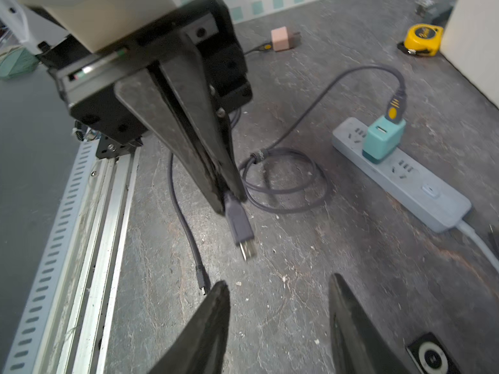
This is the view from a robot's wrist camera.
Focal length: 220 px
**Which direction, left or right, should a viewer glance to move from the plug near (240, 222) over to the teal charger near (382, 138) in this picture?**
right

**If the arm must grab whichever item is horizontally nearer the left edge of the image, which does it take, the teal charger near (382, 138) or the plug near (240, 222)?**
the plug

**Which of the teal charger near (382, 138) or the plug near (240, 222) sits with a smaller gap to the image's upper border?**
the teal charger

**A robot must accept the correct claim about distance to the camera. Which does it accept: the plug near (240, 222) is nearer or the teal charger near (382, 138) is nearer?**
the plug is nearer

